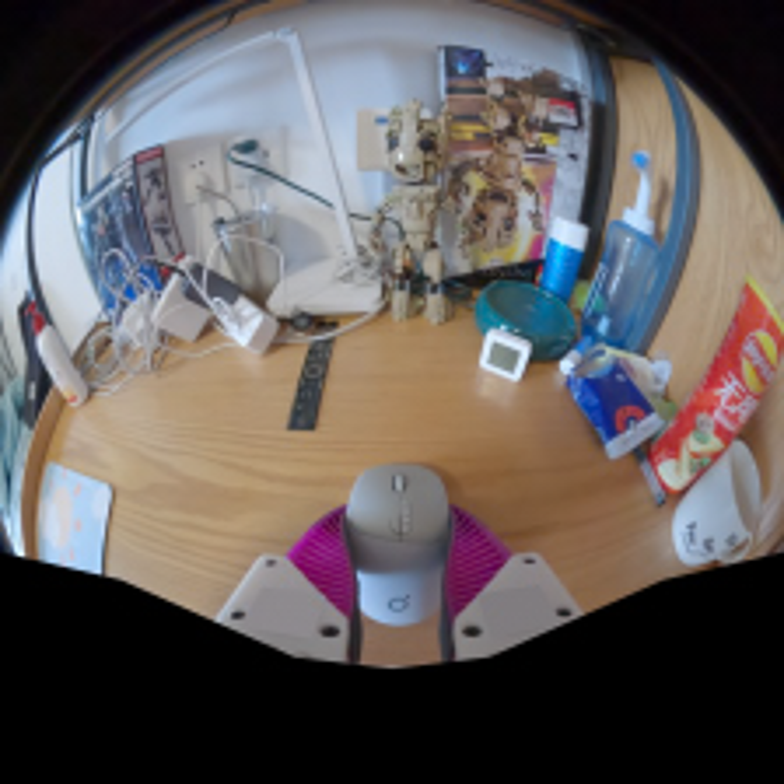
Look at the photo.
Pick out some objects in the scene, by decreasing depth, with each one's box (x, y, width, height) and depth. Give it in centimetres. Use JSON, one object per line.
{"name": "white desk lamp", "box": [105, 28, 277, 290], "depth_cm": 36.5}
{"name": "teal glass bowl", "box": [476, 280, 102, 80], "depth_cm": 33.3}
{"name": "white power adapter", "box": [154, 259, 60, 84], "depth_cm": 29.9}
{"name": "black ruler", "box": [287, 340, 45, 90], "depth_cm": 29.9}
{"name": "white power adapter", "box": [220, 298, 60, 56], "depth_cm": 29.3}
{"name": "blue cylindrical bottle", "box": [539, 217, 49, 84], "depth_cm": 29.1}
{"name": "white digital thermometer", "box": [480, 329, 52, 53], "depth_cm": 27.3}
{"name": "blue snack packet", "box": [567, 357, 98, 101], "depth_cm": 22.5}
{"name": "beige robot figure", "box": [371, 98, 81, 228], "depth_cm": 22.1}

